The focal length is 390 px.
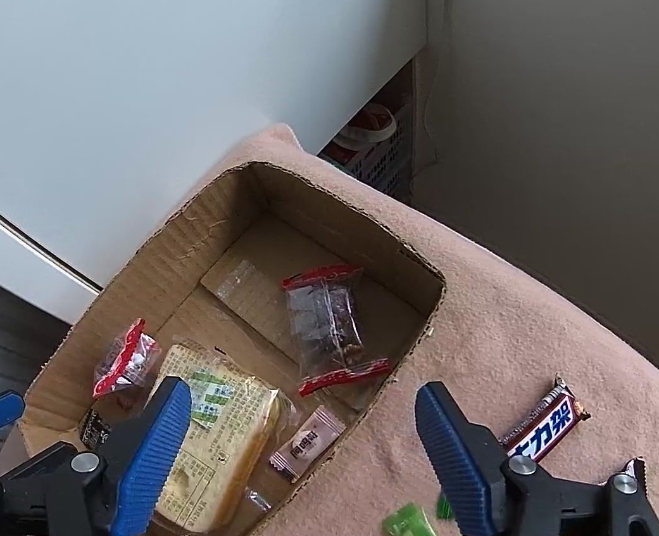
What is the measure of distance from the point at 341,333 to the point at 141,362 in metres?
0.122

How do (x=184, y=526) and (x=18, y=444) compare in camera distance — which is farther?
(x=18, y=444)

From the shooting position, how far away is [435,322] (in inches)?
9.96

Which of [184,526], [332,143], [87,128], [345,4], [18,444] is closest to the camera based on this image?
[184,526]

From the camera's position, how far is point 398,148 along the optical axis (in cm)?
79.1

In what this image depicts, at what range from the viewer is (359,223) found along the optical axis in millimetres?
232

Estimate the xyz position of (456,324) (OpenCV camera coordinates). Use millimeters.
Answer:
(85, 36, 248)

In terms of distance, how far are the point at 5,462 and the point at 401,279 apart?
40.7 cm

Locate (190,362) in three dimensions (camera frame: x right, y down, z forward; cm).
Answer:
(-8.6, 5.8, 22.5)

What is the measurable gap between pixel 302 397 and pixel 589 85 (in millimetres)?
581

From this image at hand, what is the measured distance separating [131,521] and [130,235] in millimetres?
301

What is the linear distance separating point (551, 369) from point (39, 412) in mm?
357

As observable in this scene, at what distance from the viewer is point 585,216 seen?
0.655 m

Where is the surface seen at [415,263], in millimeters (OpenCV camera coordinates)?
(48, -2, 212)

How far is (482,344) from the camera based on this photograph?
23.9 cm

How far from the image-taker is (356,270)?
0.258 m

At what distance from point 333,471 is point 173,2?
1.150ft

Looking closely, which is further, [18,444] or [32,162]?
[18,444]

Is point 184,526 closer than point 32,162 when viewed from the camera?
Yes

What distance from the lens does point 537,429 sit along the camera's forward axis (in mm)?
194

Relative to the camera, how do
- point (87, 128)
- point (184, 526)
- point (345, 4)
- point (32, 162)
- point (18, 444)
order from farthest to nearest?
1. point (345, 4)
2. point (18, 444)
3. point (87, 128)
4. point (32, 162)
5. point (184, 526)

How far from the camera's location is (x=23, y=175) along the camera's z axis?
202mm

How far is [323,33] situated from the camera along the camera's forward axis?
1.257 feet
